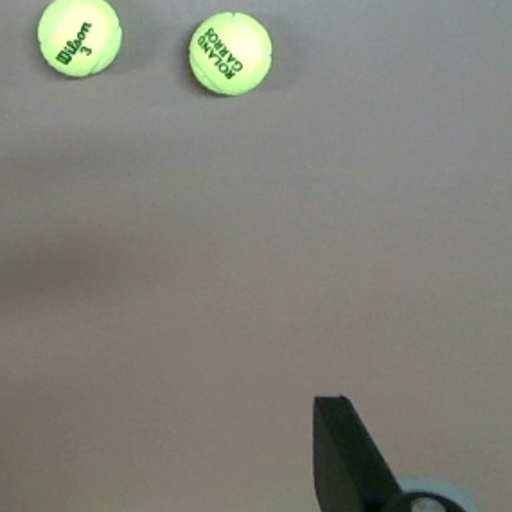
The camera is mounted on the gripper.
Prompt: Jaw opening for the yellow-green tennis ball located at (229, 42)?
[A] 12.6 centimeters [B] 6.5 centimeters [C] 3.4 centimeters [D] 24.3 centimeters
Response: [B]

